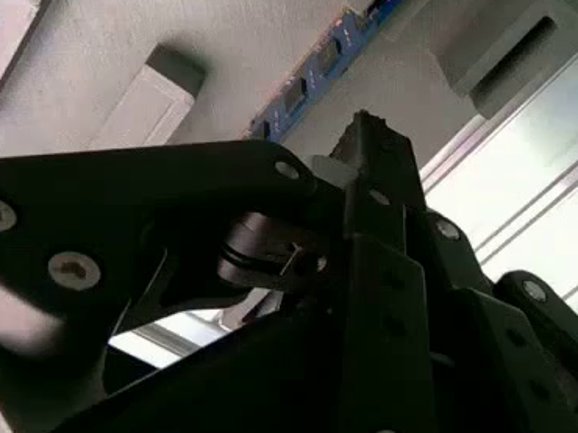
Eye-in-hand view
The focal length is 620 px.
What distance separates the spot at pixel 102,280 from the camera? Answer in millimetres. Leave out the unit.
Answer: 79
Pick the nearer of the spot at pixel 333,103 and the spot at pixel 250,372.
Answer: spot at pixel 250,372
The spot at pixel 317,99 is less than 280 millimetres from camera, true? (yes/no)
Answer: Yes.
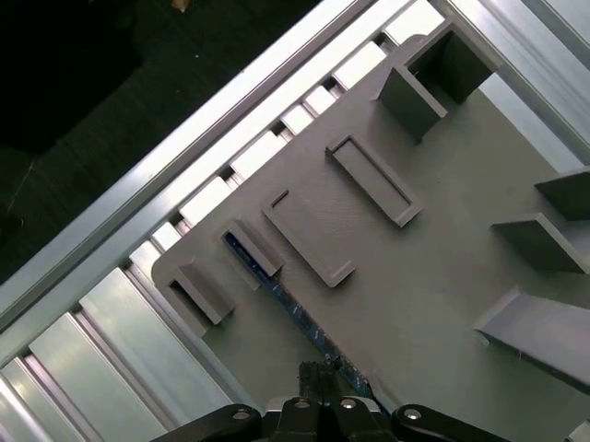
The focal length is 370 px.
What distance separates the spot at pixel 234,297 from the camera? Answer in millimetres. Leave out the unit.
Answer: 203
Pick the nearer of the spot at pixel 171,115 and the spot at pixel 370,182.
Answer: spot at pixel 370,182
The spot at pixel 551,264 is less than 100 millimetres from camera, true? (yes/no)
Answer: No.
